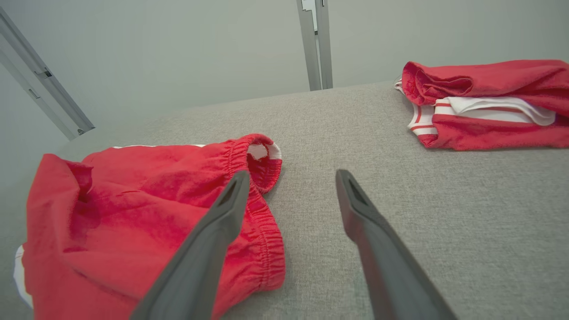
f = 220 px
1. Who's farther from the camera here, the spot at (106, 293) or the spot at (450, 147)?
spot at (450, 147)
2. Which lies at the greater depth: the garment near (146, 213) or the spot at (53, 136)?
spot at (53, 136)
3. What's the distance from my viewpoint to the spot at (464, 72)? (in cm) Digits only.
21.6
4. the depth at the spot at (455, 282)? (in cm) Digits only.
13.4
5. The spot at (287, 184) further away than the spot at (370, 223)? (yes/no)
Yes.
